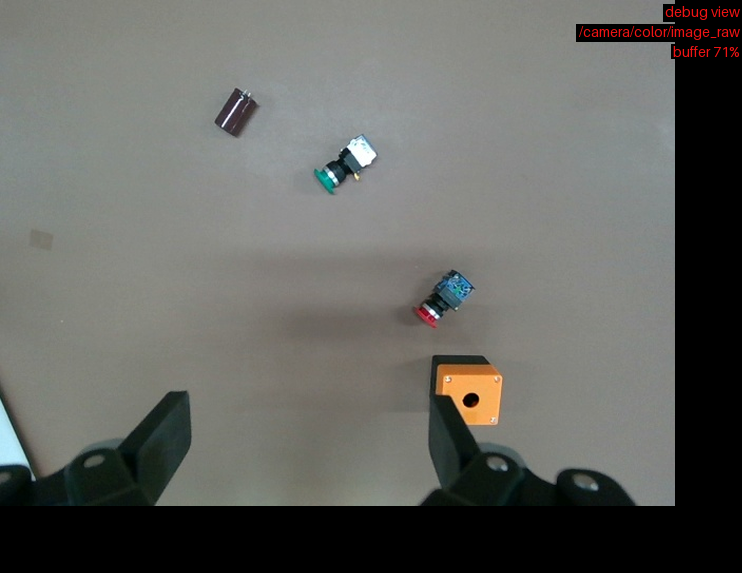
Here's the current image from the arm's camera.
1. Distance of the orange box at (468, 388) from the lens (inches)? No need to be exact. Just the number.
21
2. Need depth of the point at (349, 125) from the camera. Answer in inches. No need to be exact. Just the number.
21
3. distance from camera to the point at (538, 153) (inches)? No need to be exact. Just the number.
21
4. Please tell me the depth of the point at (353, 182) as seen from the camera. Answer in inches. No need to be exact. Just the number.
21
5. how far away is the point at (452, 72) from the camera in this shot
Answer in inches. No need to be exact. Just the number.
20
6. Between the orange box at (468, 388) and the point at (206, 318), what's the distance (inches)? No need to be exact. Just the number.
14
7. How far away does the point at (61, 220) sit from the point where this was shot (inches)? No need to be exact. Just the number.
21
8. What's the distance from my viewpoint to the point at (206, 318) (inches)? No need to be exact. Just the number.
22
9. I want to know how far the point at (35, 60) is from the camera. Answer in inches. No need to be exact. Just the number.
20
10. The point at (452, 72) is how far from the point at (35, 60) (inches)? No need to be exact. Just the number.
21
